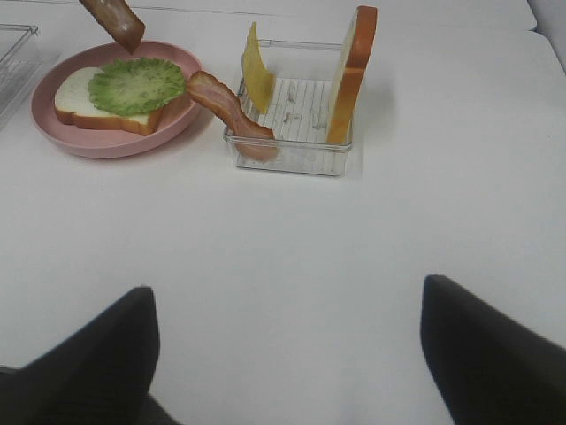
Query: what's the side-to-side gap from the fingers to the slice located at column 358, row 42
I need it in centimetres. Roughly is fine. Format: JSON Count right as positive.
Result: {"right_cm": 8}
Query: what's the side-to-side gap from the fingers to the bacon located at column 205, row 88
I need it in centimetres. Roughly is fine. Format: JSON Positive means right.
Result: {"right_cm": -7}
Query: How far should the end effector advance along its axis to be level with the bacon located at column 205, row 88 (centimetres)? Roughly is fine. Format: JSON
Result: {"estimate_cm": 36}
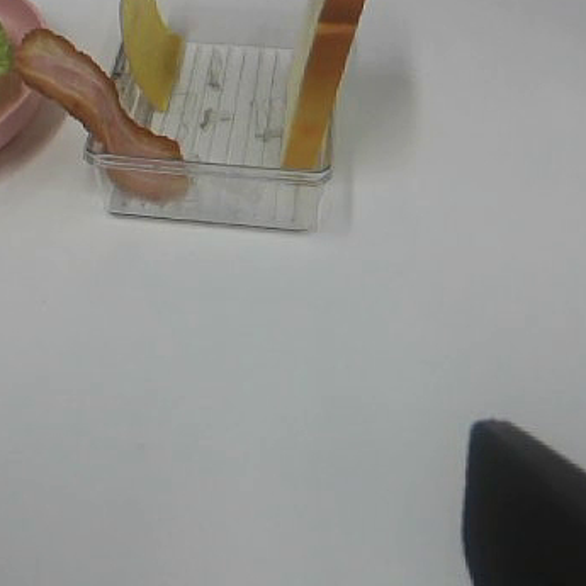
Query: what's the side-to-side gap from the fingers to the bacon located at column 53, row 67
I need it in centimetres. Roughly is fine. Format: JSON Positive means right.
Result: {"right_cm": -7}
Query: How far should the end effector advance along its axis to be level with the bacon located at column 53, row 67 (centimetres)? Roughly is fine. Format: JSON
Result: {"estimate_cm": 36}
